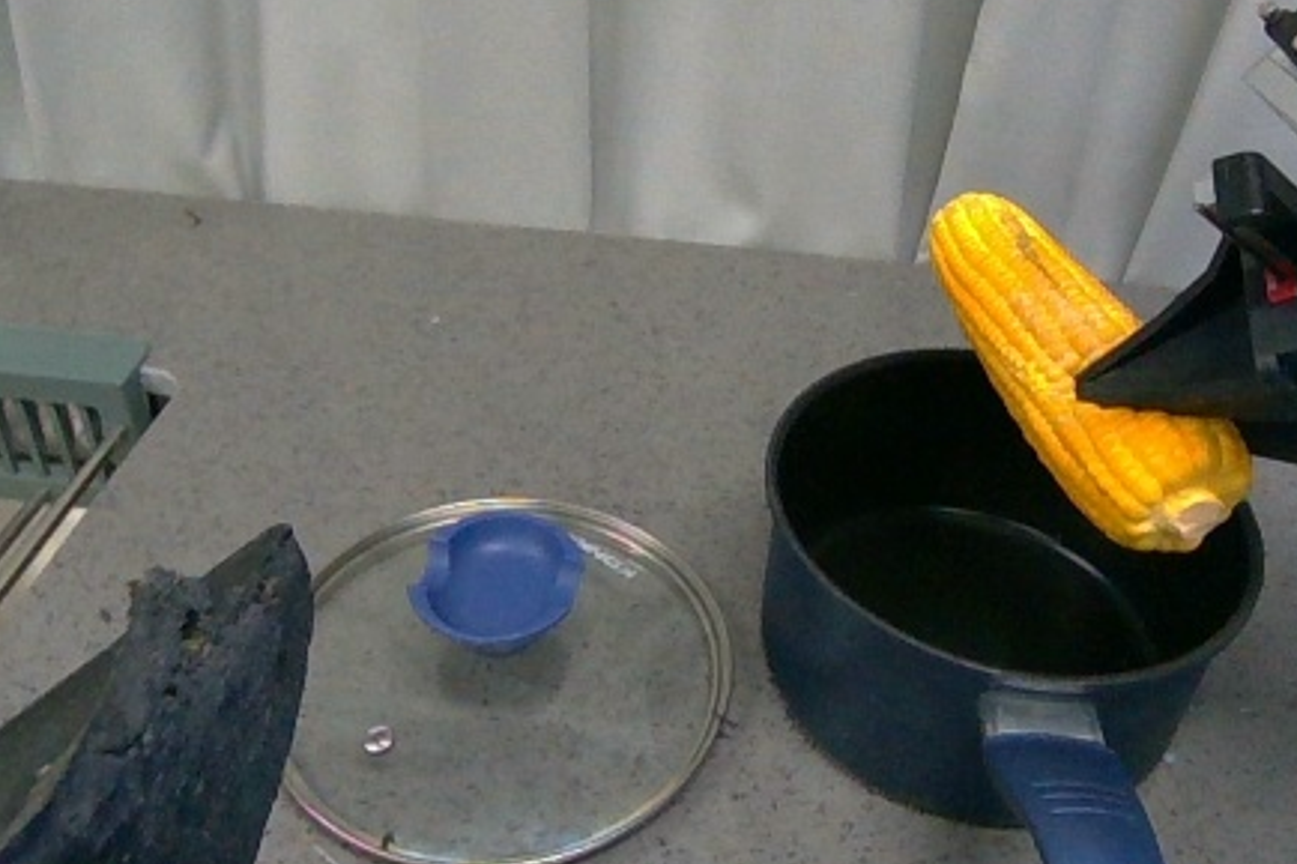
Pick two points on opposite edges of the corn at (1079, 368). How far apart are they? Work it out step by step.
Physical span ≈ 4.9 cm
Edges: (1019, 422), (1137, 317)
Span in the image = sqrt((1137 - 1019)^2 + (422 - 317)^2) = 158 px
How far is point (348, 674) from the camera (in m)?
0.433
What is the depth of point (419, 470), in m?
0.535
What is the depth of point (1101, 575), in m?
0.483
